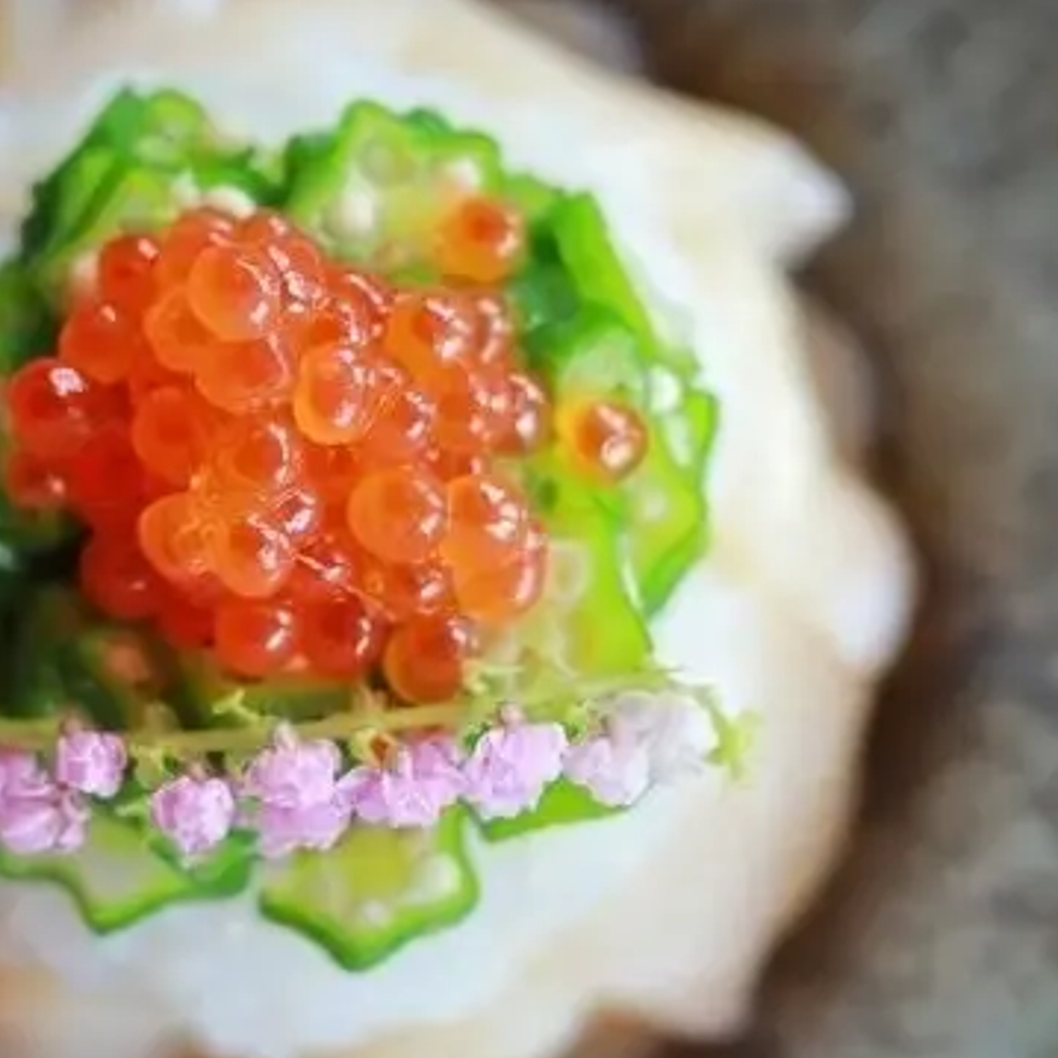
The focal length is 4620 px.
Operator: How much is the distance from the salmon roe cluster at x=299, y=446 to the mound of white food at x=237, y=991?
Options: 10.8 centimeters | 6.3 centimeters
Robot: 6.3 centimeters
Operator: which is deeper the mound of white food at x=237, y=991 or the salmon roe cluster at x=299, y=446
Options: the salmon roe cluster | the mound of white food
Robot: the mound of white food
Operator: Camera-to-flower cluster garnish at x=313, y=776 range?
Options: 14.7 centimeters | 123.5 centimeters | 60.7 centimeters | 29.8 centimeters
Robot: 29.8 centimeters
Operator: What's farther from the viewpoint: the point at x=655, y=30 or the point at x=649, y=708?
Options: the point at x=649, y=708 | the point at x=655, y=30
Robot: the point at x=655, y=30
